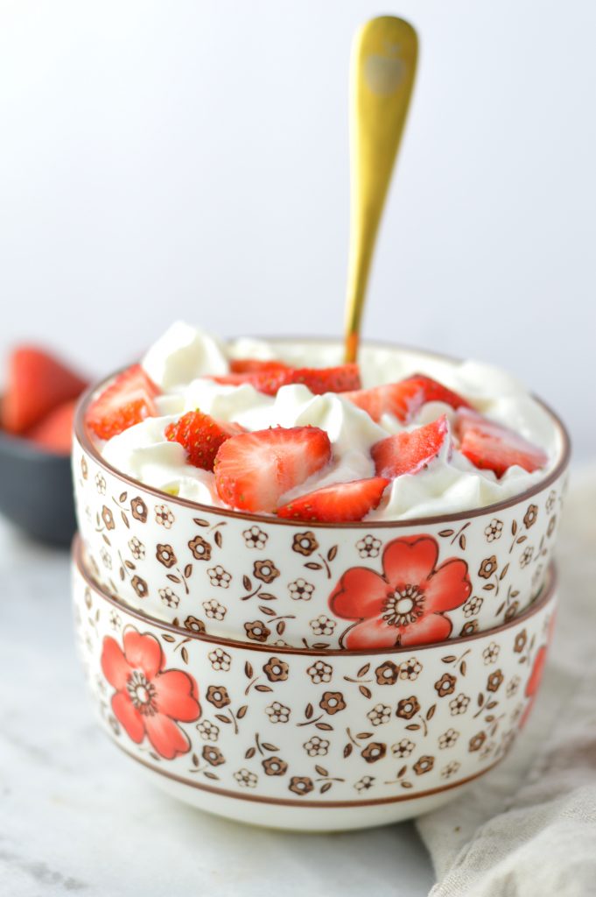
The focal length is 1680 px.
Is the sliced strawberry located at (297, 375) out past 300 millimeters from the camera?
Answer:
Yes
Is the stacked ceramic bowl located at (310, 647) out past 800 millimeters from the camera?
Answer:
No
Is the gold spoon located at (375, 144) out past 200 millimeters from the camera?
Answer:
Yes
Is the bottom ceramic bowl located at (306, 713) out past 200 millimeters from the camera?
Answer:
Yes
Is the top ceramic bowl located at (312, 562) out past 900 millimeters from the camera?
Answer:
No
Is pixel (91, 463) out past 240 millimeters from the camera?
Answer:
Yes
